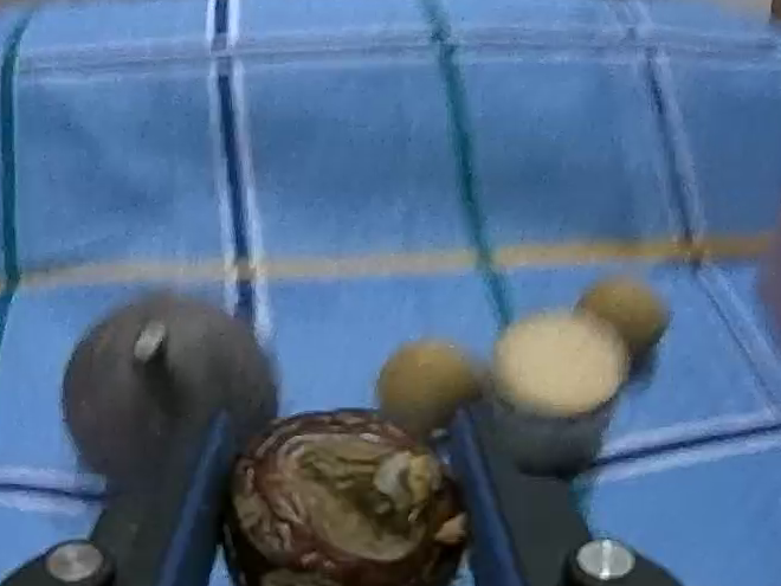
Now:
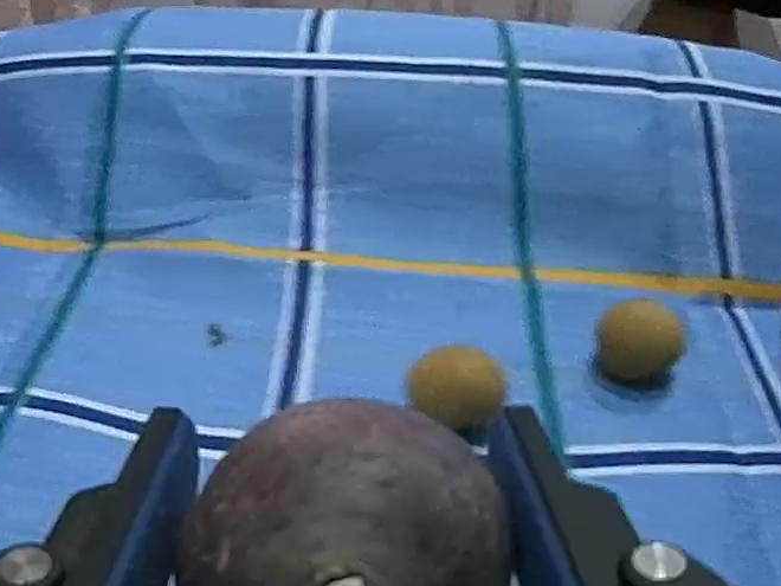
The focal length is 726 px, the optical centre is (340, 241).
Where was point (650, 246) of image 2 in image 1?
[609, 217]
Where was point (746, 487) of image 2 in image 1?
[750, 462]
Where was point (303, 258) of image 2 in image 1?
[242, 272]
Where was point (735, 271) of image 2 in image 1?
[698, 233]
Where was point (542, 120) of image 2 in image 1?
[481, 94]
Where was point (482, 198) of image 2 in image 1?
[426, 183]
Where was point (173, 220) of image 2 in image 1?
[91, 245]
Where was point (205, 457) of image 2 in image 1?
hidden
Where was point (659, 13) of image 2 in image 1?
out of view
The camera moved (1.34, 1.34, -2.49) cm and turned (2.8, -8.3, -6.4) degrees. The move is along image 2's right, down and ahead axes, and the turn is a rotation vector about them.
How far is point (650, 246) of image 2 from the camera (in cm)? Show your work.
Same point in image 1: (609, 217)
Lens distortion: too large to triangulate
Depth by eye ≈ 25.1 cm
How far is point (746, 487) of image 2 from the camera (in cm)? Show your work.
Same point in image 1: (750, 462)
Lens distortion: too large to triangulate
Depth by eye ≈ 17.6 cm
